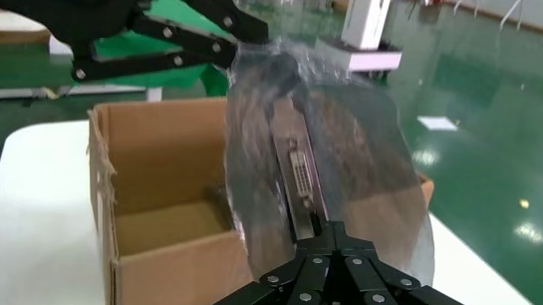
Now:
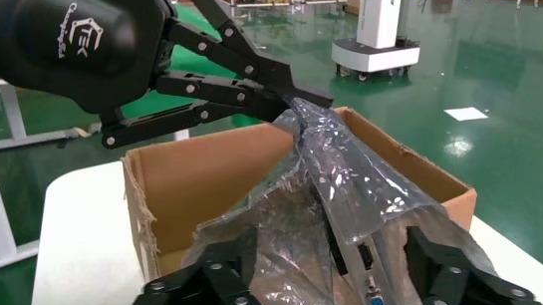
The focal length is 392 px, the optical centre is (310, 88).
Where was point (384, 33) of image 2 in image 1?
[368, 34]
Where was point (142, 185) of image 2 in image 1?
[107, 139]
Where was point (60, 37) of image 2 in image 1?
out of view
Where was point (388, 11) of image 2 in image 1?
[375, 13]
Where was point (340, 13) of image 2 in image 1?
[328, 10]
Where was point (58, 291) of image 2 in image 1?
[6, 237]
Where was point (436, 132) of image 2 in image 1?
[408, 137]
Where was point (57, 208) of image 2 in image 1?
[15, 159]
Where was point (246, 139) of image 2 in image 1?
[218, 109]
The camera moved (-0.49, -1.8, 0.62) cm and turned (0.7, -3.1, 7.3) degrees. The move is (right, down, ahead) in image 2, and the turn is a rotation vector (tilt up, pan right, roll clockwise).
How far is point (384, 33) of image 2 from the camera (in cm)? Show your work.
Match in image 1: (368, 34)
Lens distortion: small
Without the rotation = (368, 34) rotated by (-0.7, 3.1, -7.3) degrees = (383, 30)
Shift in y = 30 - 33 = -3 px, too small to triangulate
Depth ≈ 320.1 cm
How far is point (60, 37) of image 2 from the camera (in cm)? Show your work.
Match in image 1: out of view, so can't triangulate
Depth ≈ 18.4 cm
